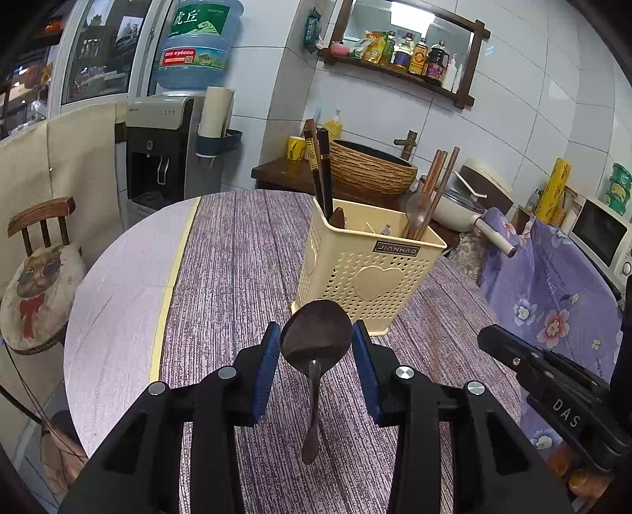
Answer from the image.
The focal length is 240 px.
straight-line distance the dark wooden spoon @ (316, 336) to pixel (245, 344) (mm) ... 176
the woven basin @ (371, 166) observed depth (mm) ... 738
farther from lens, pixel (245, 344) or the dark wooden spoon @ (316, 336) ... pixel (245, 344)
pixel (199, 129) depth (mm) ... 612
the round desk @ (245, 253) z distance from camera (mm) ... 392
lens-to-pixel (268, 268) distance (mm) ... 374
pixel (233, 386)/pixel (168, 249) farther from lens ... pixel (168, 249)
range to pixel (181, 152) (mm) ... 612
